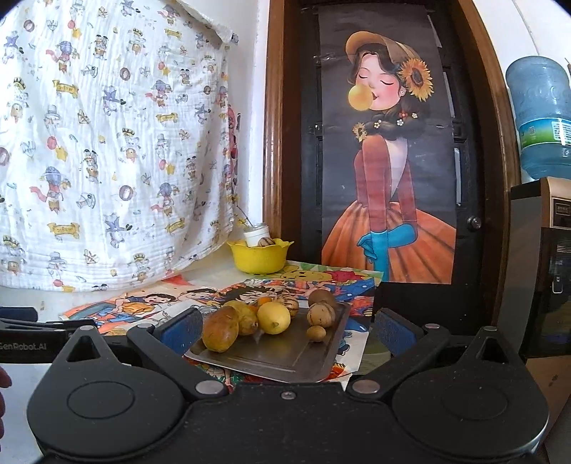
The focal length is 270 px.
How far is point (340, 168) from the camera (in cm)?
111.5
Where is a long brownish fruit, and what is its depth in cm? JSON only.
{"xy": [220, 328], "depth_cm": 35.1}
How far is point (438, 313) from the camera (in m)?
1.033
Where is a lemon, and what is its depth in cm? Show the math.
Pixel: (274, 318)
Edges: (273, 299), (273, 334)
Size in pixels = 334 - 299 = 35 px
True size ~ 5.8 cm
Distance = focal length * true size / size in pixels = 270 * 5.8 / 35 = 44.7 cm
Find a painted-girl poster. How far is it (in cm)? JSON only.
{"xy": [385, 161], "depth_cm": 104.6}
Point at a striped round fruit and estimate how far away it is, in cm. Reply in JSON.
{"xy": [321, 314], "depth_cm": 43.7}
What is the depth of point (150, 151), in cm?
55.2
